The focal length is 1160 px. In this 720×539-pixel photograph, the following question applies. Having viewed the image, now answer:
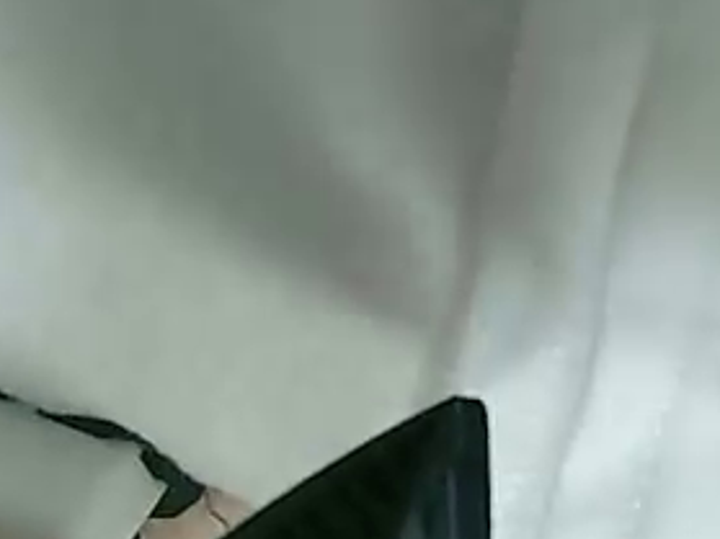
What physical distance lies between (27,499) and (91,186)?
0.138ft

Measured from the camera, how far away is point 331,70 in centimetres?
11.6

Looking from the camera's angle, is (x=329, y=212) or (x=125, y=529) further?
(x=125, y=529)

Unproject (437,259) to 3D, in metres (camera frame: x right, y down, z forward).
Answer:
(0.008, -0.001, 0.125)

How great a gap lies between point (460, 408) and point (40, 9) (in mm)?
59

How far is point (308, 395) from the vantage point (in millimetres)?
145

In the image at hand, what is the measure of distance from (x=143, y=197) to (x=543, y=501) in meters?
0.058

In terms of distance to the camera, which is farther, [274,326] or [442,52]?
[274,326]

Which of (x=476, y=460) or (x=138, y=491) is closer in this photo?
(x=476, y=460)

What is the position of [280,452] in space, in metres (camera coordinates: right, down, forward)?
(-0.010, 0.023, 0.151)

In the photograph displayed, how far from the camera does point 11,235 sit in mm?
145

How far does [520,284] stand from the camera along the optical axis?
12.1cm

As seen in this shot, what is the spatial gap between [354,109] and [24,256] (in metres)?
0.050

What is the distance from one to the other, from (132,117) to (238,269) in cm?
2.1

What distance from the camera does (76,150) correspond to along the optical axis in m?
0.135

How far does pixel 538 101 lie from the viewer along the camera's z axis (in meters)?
0.108

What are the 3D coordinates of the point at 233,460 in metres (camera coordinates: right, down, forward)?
(-0.016, 0.025, 0.154)

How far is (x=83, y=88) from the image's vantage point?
0.424ft

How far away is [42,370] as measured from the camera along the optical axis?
0.513 ft

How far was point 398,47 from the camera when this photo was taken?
0.112 m

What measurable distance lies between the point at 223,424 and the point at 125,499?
1.6 centimetres
